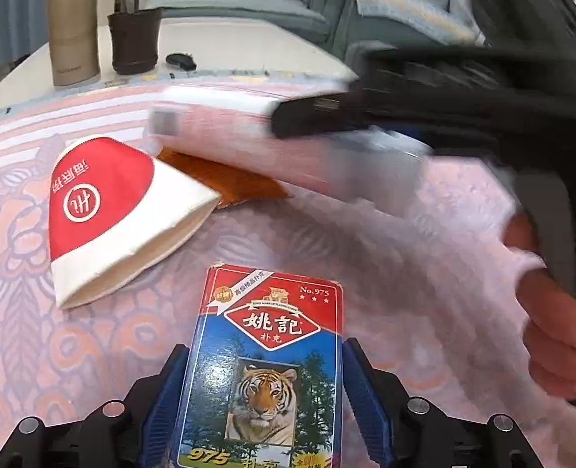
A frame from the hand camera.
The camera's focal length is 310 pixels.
<question>how far away is the point at <305, 384> from the camera in this shot</question>
<answer>10.1 cm.</answer>
<question>How much distance lies between the point at <493, 205> and the point at <302, 223>, point to point?</question>
<answer>24.5 cm.</answer>
<question>Tell me whether the point at <375, 153> is closer to the camera than the point at <302, 223>.</question>
<answer>Yes.</answer>
<question>Is it the case that the point at <183, 379> is closer to the camera than the point at <38, 272>?</question>
<answer>Yes.</answer>
<question>Using depth, how far is the point at <183, 379> from the point at <38, 272>?</question>
<answer>11.8 cm.</answer>
<question>How far back from the lens is the point at <86, 402>?</question>
<answer>9.8 cm.</answer>
<question>What's the z-distance of the point at <493, 205> from the camera?</question>
<answer>29.4 cm.</answer>
<question>I'd like to know the distance between the point at <86, 402> and the point at <305, 384>.</question>
<answer>9.7 cm.</answer>
